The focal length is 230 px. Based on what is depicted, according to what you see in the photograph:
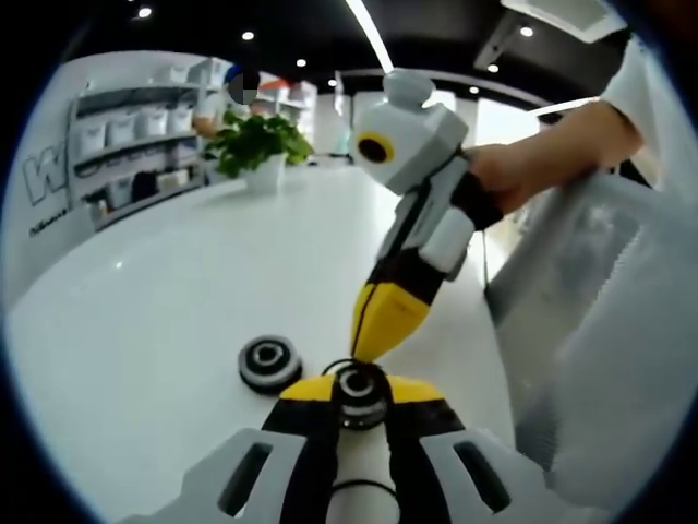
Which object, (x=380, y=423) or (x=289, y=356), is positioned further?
(x=289, y=356)

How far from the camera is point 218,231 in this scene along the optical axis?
1.279 ft

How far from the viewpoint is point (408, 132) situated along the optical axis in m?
0.123

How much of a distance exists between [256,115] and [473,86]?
17.427 ft

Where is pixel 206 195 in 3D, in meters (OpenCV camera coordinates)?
(-0.602, -0.292, 0.766)

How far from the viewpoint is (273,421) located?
6.2cm

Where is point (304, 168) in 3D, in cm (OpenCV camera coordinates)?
(-35.9, -70.3, 150.9)

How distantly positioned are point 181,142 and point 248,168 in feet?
7.898

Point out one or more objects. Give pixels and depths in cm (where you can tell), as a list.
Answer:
- metal wheel (360, 395): 11.2 cm
- thin black rubber ring (331, 366)

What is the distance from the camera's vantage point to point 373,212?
49.8cm

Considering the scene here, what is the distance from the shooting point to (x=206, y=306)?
0.653ft

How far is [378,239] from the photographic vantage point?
361 mm

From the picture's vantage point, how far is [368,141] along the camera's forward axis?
0.466 ft

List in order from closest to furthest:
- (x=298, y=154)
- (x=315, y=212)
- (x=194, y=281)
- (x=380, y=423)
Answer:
1. (x=380, y=423)
2. (x=194, y=281)
3. (x=315, y=212)
4. (x=298, y=154)

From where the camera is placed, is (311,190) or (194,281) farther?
(311,190)

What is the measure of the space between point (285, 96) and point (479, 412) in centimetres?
405.9

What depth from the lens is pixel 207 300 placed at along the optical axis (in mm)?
207

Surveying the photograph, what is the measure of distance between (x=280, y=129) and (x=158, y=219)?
1.578 feet
